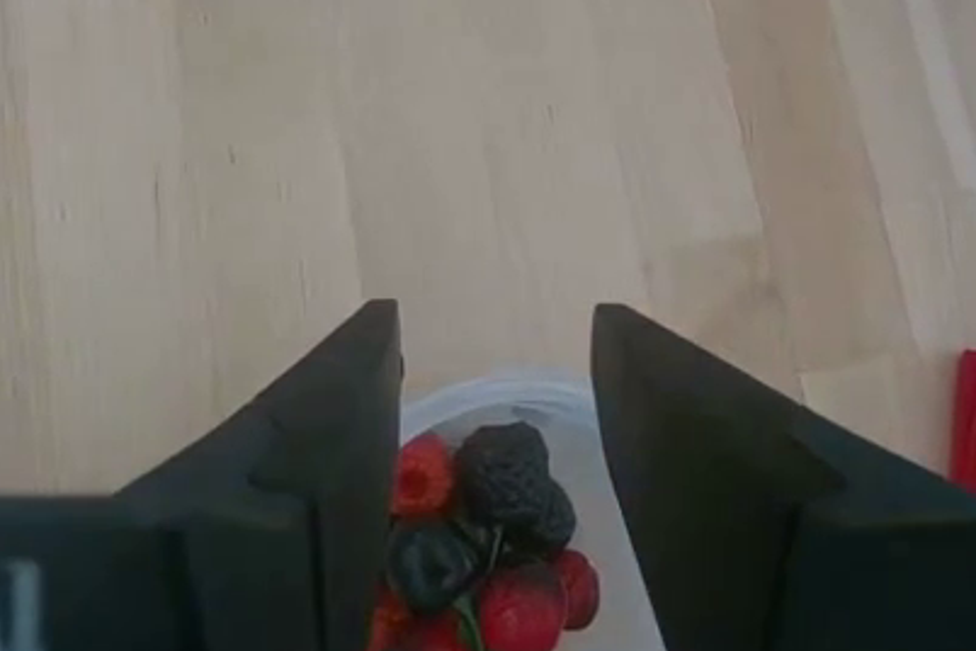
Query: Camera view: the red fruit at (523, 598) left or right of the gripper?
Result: right
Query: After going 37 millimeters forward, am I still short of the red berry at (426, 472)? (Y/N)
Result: Y
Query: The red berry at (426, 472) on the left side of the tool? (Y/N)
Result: Y
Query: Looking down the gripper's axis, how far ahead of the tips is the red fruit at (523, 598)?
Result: 2.1 inches
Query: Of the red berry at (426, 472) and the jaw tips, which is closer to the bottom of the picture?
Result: the red berry at (426, 472)
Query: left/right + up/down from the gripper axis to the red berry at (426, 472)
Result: left: 0.4 inches and down: 3.1 inches
